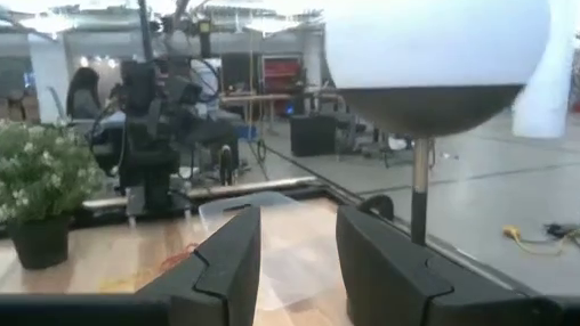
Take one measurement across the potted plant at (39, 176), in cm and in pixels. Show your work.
Actual span ≈ 15.0 cm
Edges: (4, 223), (73, 133)
Apparent span = √((73 - 4)² + (223 - 133)²) = 113 px
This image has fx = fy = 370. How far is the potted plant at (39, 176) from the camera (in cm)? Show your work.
Distance = focal length × actual span / apparent span = 370 × 15.0 / 113 = 49.1 cm
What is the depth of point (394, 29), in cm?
31.2
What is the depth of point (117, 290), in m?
0.49
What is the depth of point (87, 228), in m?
0.70
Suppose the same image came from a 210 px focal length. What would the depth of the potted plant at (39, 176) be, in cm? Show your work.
Distance = focal length × actual span / apparent span = 210 × 15.0 / 113 = 27.9 cm
